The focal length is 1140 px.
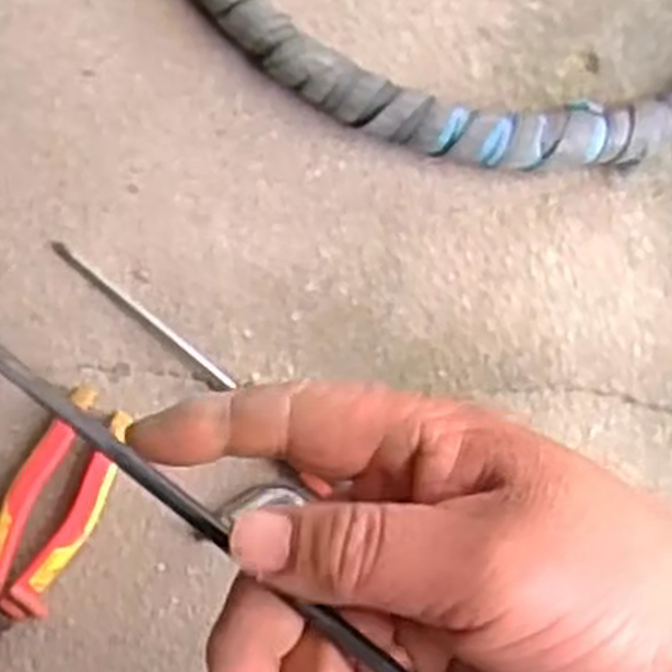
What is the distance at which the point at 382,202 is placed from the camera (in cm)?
77.2

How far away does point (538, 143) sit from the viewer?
76.0 centimetres

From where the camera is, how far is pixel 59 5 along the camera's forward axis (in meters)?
0.77

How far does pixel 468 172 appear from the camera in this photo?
0.78m

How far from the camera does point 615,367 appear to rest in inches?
30.82

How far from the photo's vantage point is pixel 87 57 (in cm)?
77.2

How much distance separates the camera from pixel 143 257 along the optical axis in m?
0.74

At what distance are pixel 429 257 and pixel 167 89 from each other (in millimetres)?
203

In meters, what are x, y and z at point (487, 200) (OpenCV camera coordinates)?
(0.097, -0.085, 0.785)

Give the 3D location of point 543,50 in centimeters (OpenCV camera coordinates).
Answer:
(13.2, -18.2, 80.8)

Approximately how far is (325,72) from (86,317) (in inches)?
8.35

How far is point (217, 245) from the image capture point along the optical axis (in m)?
0.75

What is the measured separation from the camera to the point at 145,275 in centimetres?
74.2

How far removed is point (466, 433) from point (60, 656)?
1.575ft

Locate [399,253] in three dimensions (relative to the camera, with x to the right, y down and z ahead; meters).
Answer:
(0.039, -0.051, 0.770)
